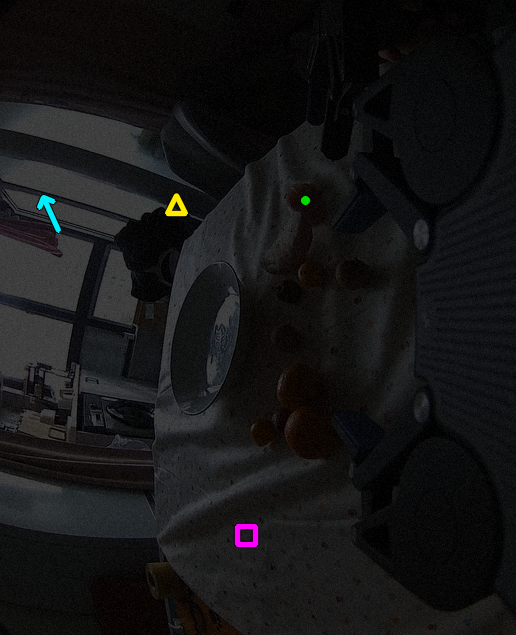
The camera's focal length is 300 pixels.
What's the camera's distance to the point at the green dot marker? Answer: 305 millimeters
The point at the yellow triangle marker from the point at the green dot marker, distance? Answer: 1281 millimeters
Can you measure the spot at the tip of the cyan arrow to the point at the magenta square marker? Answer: 2289 millimeters
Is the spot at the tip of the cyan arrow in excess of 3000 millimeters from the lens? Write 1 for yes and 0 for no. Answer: 0
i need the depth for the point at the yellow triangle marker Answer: 1389 millimeters
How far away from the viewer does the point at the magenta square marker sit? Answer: 268 millimeters
